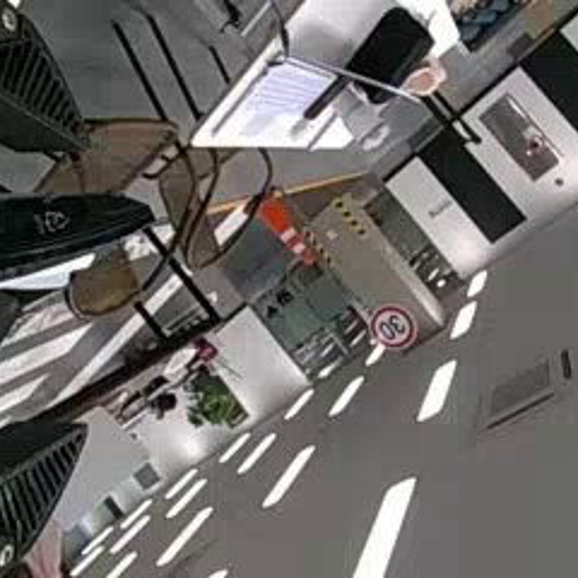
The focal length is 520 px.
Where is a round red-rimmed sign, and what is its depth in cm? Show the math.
Location: (393, 323)
Edge pixels: (378, 310), (410, 343)
Size in pixels = sqrt((410 - 378)**2 + (343 - 310)**2) = 46 px
Real size ~ 43.2 cm
Depth = focal length * real size / size in pixels = 520 * 43.2 / 46 = 488.3 cm
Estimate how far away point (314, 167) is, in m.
5.943
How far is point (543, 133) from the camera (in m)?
8.705
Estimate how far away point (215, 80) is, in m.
2.517
